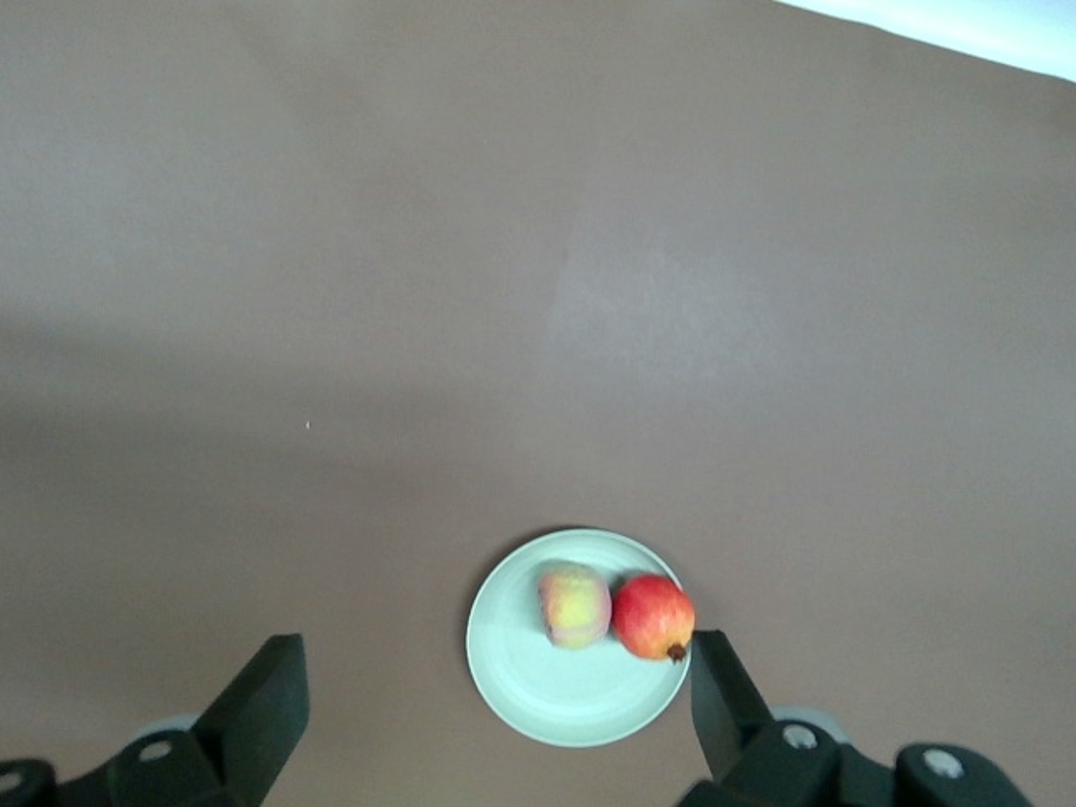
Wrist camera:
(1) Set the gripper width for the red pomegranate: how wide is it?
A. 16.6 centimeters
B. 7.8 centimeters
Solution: B. 7.8 centimeters
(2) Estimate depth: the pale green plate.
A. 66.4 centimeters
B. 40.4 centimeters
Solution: A. 66.4 centimeters
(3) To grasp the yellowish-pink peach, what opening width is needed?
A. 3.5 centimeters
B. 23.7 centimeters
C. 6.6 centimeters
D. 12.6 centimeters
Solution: C. 6.6 centimeters
